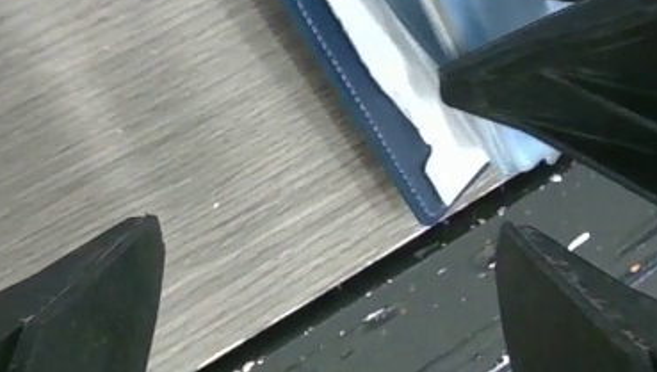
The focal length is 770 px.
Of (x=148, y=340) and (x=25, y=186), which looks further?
(x=25, y=186)

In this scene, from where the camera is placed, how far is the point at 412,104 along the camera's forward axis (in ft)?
0.823

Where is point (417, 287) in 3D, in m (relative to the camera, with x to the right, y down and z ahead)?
(0.033, 0.037, 0.285)

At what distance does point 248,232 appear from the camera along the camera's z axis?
257 mm

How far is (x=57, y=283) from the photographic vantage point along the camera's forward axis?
4.31 inches

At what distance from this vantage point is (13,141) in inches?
8.86

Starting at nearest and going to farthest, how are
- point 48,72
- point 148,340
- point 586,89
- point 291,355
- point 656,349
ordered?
1. point 656,349
2. point 148,340
3. point 586,89
4. point 48,72
5. point 291,355

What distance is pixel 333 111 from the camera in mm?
261

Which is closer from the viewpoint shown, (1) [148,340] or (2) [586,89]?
(1) [148,340]

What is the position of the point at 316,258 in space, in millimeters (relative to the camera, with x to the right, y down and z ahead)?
(-4, 25, 268)

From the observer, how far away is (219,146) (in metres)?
0.248

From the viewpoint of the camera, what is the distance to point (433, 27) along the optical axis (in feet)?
0.761

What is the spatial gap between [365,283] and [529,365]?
156 millimetres

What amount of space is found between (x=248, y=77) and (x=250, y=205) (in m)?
0.042

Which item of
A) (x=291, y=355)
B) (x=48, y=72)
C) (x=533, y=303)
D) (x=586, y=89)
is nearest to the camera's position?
(x=533, y=303)

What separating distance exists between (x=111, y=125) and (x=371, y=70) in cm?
8.3

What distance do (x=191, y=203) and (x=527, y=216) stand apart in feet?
0.433

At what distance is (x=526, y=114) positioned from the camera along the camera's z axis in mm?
217

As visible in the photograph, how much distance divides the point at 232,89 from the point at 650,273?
0.639 feet

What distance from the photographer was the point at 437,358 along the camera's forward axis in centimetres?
29.2

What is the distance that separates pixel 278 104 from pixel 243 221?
4.0cm

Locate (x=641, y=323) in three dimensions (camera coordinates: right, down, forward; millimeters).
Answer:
(38, 17, 93)

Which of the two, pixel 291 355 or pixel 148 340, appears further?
pixel 291 355
